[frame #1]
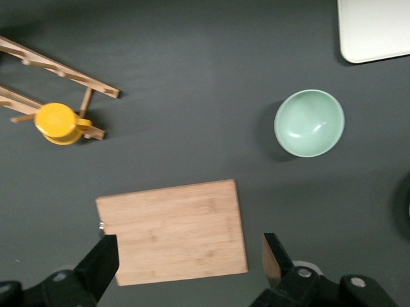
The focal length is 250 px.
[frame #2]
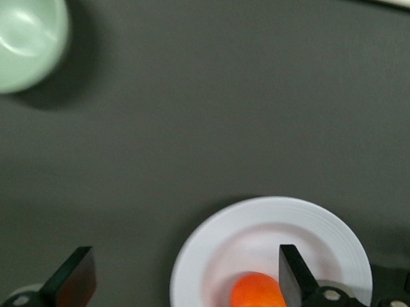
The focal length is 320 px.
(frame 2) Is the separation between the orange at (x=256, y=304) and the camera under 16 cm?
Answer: no
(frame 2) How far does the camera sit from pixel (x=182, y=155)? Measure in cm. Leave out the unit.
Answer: 35.4
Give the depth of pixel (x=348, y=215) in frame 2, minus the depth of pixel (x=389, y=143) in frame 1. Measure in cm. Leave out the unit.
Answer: -18.0
